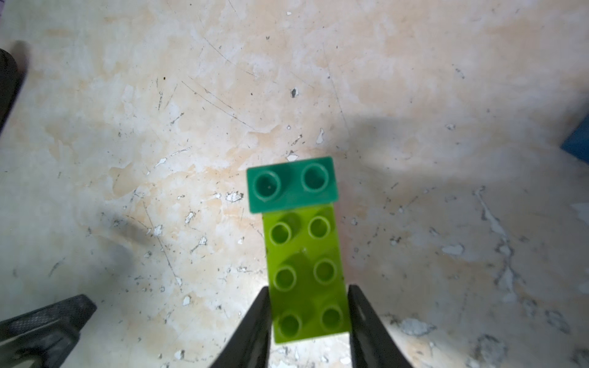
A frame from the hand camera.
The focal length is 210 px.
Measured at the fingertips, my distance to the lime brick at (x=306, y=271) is 1.9 cm.
